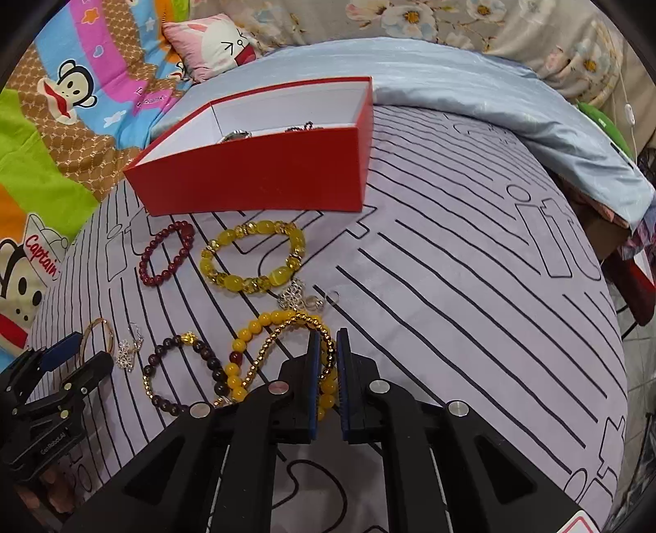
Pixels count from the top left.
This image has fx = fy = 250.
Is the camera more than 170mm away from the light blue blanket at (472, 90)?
yep
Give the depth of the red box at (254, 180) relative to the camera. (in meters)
It's 0.169m away.
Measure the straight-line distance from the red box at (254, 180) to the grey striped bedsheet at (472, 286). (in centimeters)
16.3cm or so.
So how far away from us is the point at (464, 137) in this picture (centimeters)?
About 24.1cm from the camera.
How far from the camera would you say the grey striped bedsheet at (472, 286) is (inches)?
About 5.3in from the camera.
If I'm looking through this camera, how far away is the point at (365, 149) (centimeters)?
The point at (365, 149) sits about 17.2cm away.
